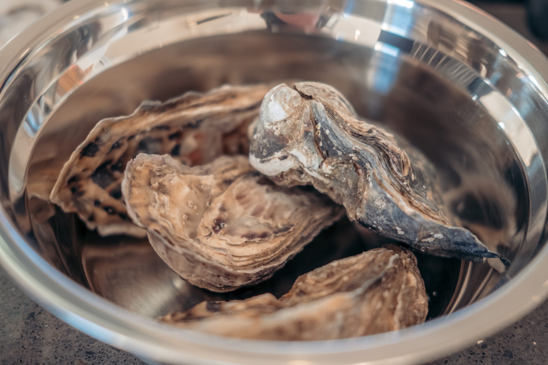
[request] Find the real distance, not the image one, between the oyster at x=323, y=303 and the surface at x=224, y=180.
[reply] 7.3 cm.
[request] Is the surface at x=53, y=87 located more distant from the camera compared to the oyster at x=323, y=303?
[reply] Yes.
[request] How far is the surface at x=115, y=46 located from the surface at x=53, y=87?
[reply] 3.6 cm.
